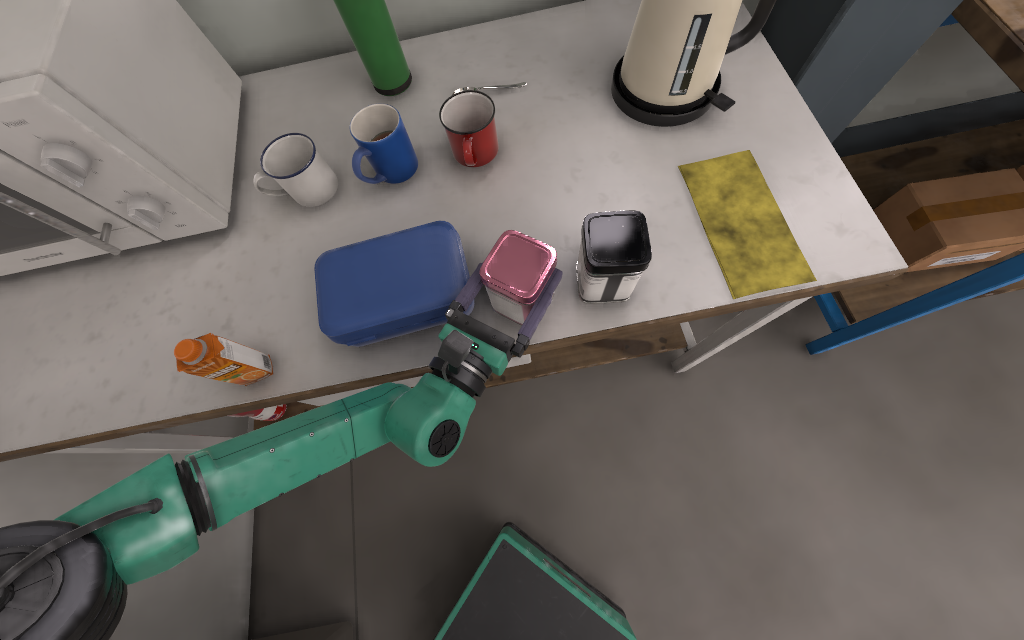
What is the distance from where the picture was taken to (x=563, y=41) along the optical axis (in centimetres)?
73.2

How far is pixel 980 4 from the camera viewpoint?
2.227 ft

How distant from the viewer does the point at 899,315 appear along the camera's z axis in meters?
0.955

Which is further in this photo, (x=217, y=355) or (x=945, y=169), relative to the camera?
(x=945, y=169)

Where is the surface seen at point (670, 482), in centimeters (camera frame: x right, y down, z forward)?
(50.4, 51.7, 119.2)

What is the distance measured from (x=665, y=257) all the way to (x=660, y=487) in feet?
3.017

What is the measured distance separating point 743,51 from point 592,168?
0.377m

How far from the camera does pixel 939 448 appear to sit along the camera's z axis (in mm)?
1160

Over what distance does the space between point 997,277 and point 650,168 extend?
2.531 ft

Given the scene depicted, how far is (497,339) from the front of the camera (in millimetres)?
426

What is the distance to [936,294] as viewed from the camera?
0.862 m

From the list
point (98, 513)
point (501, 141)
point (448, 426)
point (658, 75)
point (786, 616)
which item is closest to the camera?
point (98, 513)

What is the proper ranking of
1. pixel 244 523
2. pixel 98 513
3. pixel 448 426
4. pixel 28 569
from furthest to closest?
pixel 244 523, pixel 448 426, pixel 98 513, pixel 28 569

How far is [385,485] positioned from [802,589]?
4.231 ft

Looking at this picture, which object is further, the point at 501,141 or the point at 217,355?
the point at 501,141

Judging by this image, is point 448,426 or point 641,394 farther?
point 641,394

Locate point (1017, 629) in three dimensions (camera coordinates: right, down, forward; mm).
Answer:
(1355, 830, 1004)

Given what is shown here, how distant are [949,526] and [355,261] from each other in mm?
1738

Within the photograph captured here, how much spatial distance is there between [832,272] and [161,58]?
1.034m

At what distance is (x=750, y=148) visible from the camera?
0.612 meters

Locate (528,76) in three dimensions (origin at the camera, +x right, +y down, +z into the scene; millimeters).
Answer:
(31, -460, 708)

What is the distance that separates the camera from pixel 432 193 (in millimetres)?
636

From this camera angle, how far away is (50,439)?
54.7 cm
